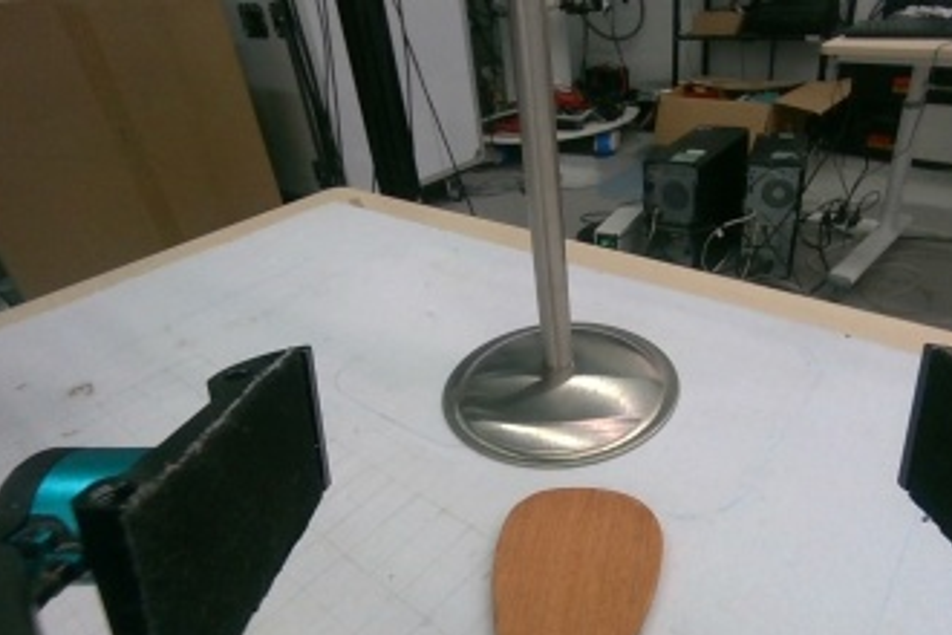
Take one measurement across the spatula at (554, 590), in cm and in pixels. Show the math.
True size ~ 6.7 cm
Opposite edges: (494, 590), (653, 590)
Size in pixels = 653 - 494 = 159 px
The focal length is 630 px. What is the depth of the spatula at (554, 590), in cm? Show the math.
Depth = focal length * true size / size in pixels = 630 * 6.7 / 159 = 26.5 cm
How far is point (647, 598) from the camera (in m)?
0.260
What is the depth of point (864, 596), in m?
0.259
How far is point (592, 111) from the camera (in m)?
3.059
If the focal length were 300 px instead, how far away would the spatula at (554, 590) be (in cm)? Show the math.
Depth = focal length * true size / size in pixels = 300 * 6.7 / 159 = 12.6 cm
